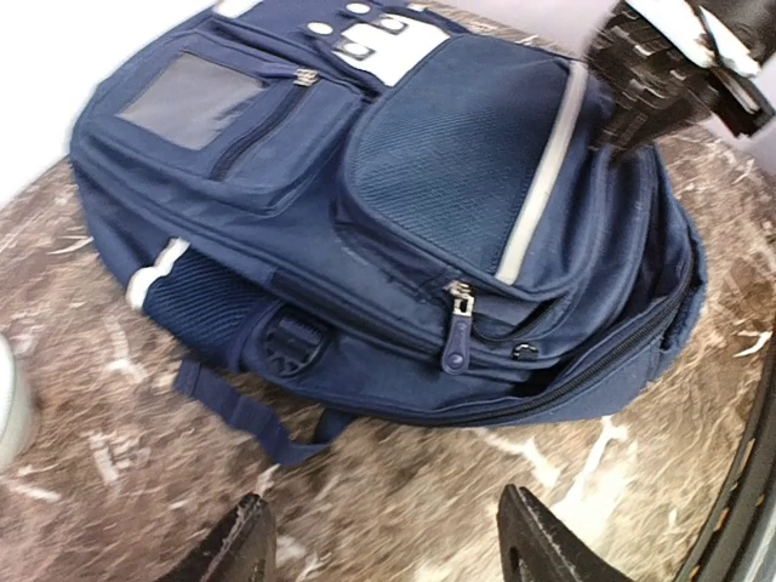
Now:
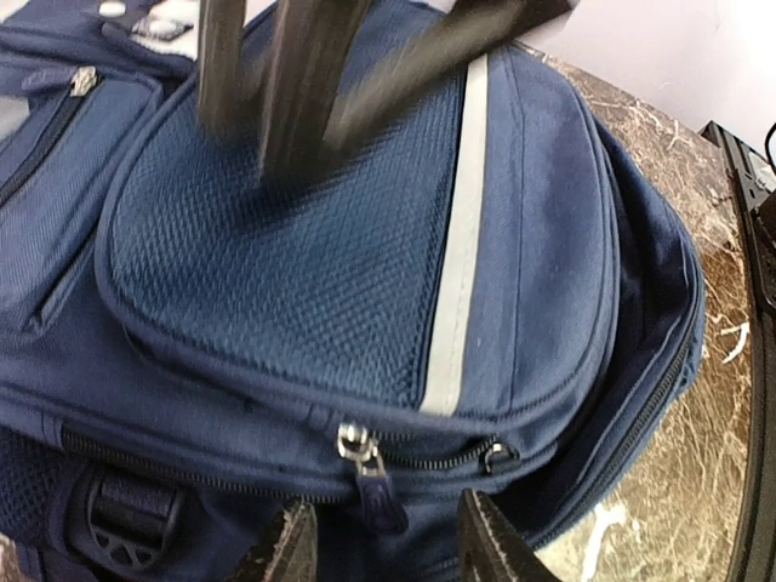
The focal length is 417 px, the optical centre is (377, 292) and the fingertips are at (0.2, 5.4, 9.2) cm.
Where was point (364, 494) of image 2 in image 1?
[453, 328]
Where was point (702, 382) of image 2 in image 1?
[713, 363]
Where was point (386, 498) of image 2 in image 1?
[465, 335]
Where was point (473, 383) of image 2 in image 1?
[524, 272]
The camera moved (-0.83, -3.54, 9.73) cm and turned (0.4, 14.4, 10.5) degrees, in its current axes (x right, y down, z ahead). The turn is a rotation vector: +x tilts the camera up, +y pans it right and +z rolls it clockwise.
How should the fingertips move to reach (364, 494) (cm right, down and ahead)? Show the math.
Match in image 1: (453, 328)
Lens distortion: too large to triangulate
Depth ≈ 10.4 cm
Right of the camera ≈ -0.3 cm
Down from the camera ≈ 5.5 cm
Offset = (right, down, depth) - fingertips = (-0.3, 5.5, 10.4) - (0.2, 5.4, 9.2) = (-0.5, 0.1, 1.2) cm
Between the fingers? maybe
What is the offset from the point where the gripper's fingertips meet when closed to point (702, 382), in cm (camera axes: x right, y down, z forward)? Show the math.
Match in image 1: (713, 363)
Lens distortion: too large to triangulate
Depth ≈ 19.2 cm
Right of the camera ≈ 19.4 cm
Down from the camera ≈ 5.4 cm
Offset = (right, down, depth) - fingertips = (19.4, 5.4, 19.2) - (0.2, 5.4, 9.2) = (19.2, 0.0, 10.0) cm
Between the fingers? no
